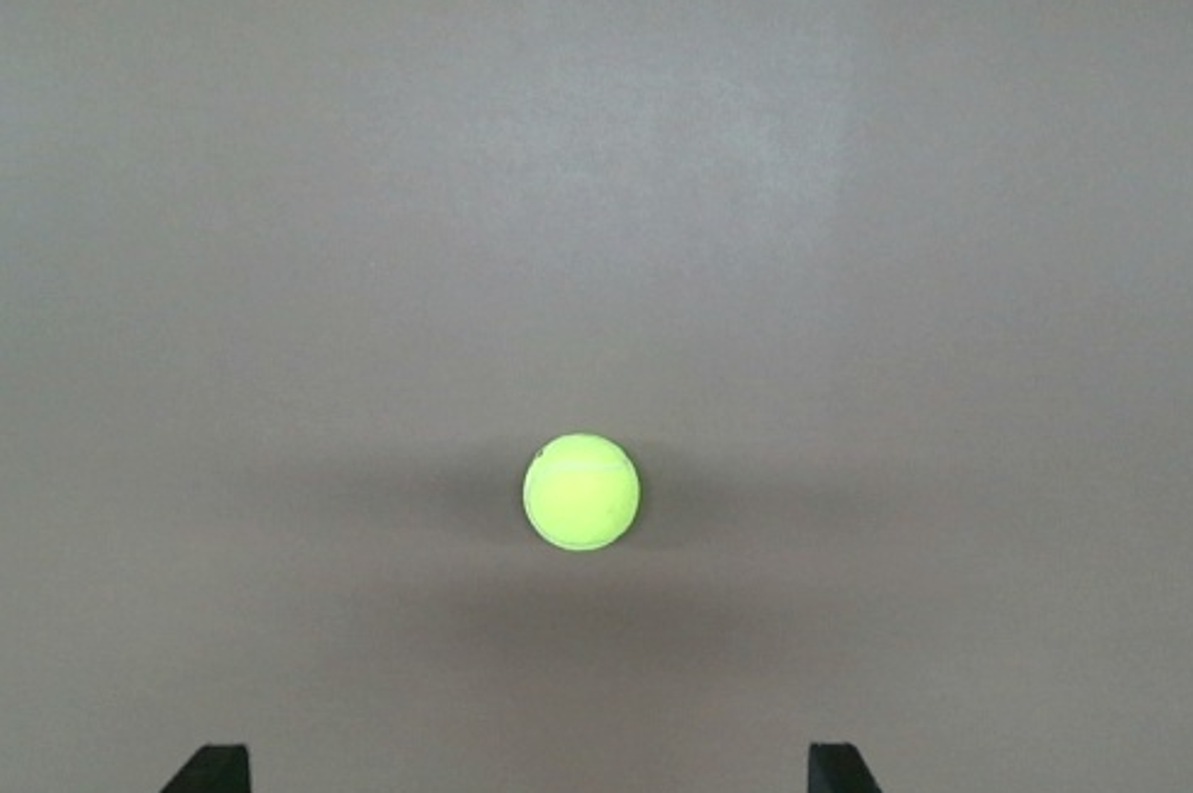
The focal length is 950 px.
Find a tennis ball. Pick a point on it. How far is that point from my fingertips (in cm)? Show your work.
Where the fingertips would meet: pixel (532, 763), depth: about 16.4 cm
Tennis ball: pixel (580, 480), depth: about 44.8 cm
Ahead = object depth - fingertip depth = 44.8 - 16.4 = 28.4 cm
Right of the fingertips: about 0.5 cm
Down from the fingertips: about -2.7 cm
Total distance = sqrt(ahead^2 + right^2 + down^2) = sqrt(28.4^2 + 0.5^2 + (-2.7)^2) = 28.5 cm
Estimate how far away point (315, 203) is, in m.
0.55
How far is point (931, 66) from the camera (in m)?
0.52
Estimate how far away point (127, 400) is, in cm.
57.1
